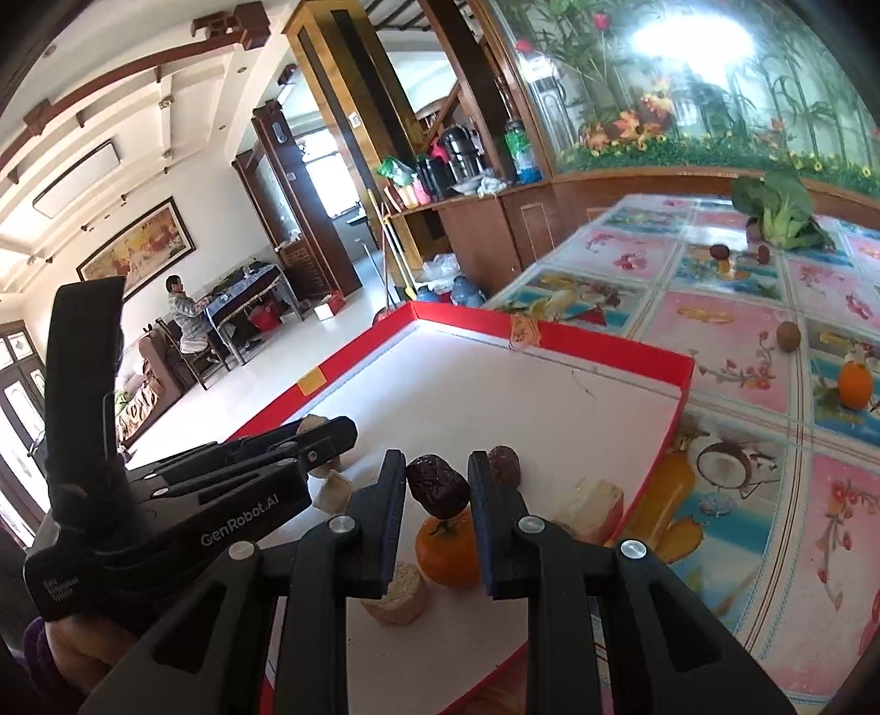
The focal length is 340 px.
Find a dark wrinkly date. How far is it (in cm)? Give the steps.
Position in the image: (438, 487)
Edges: (412, 461), (461, 510)
Size in pixels = √((461 − 412)² + (510 − 461)²) = 69 px
Actual size ≈ 2.5 cm
Distance from the camera = focal length × actual size / size in pixels = 340 × 2.5 / 69 = 12.3 cm
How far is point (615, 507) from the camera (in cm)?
10.6
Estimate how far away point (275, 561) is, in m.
0.067
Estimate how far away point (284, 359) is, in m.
2.692
